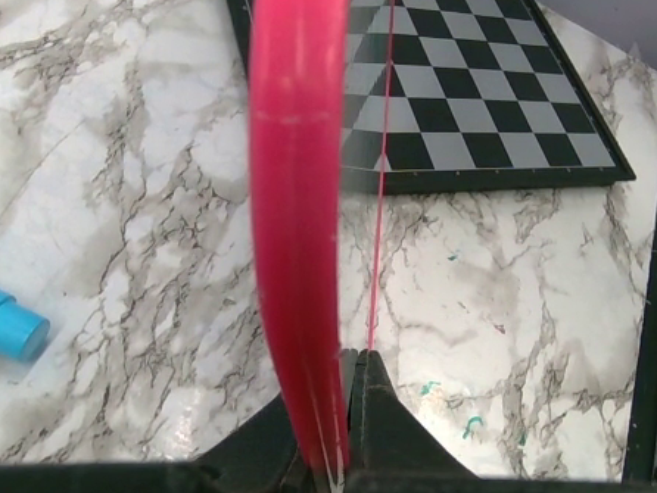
<question>How far are point x=19, y=293 and point x=12, y=11 from each other?
[a] 151 mm
[b] 336 mm
[c] 500 mm
[d] 225 mm</question>
<answer>[d] 225 mm</answer>
<question>how far away is point x=19, y=293 from the camera in this shot
[a] 321 mm
[b] 104 mm
[c] 60 mm
[d] 183 mm</question>
<answer>[a] 321 mm</answer>
<question>point x=644, y=200 further than 300 mm from cam
[a] Yes
[b] No</question>
<answer>[a] Yes</answer>
<question>What's the camera depth reading for point x=190, y=59?
[a] 939 mm
[b] 214 mm
[c] 449 mm
[d] 102 mm</question>
<answer>[c] 449 mm</answer>
<question>camera to point x=264, y=398 distance pls
[a] 323 mm
[b] 171 mm
[c] 91 mm
[d] 48 mm</question>
<answer>[a] 323 mm</answer>
<question>How far from point x=560, y=361 is point x=644, y=200?
[a] 209 mm
[b] 424 mm
[c] 103 mm</question>
<answer>[a] 209 mm</answer>
<question>Which is nearer in depth, point x=382, y=403 or point x=12, y=11?
[a] point x=12, y=11
[b] point x=382, y=403</question>
<answer>[b] point x=382, y=403</answer>
